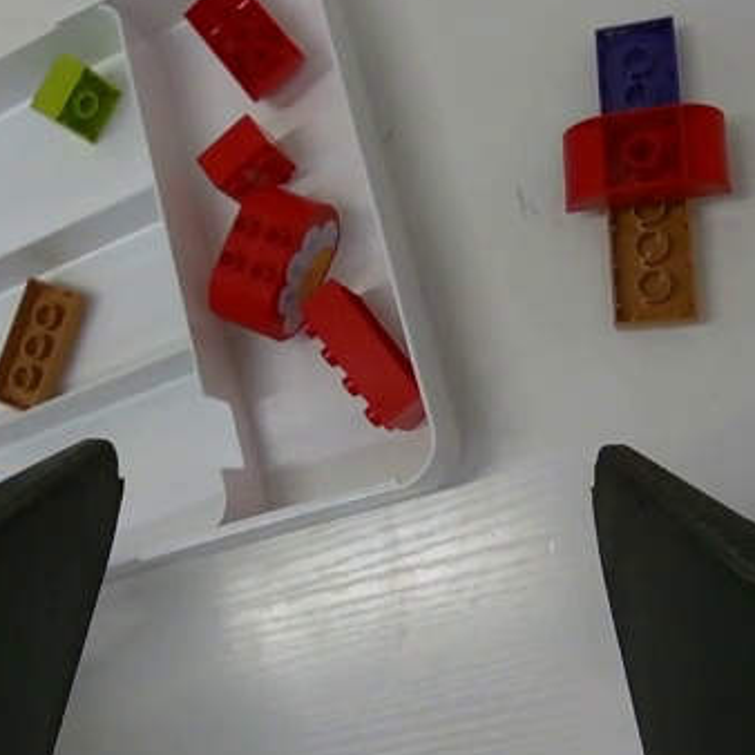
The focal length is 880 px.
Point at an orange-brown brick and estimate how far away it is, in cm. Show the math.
Position in the image: (34, 342)
Edges: (17, 410), (62, 286)
Size in pixels = sqrt((62 - 17)**2 + (410 - 286)**2) = 132 px
Real size ~ 6.5 cm
Distance from the camera = focal length * real size / size in pixels = 880 * 6.5 / 132 = 43.3 cm
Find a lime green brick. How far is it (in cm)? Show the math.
Position in the image: (77, 94)
Edges: (45, 77), (110, 116)
Size in pixels = sqrt((110 - 45)**2 + (116 - 77)**2) = 76 px
Real size ~ 3.6 cm
Distance from the camera = focal length * real size / size in pixels = 880 * 3.6 / 76 = 41.7 cm
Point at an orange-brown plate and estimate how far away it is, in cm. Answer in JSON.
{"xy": [657, 266], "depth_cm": 34.3}
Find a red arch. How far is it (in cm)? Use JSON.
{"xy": [648, 157], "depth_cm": 33.9}
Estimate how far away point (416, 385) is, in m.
0.345
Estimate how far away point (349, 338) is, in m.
0.354
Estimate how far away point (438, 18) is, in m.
0.404
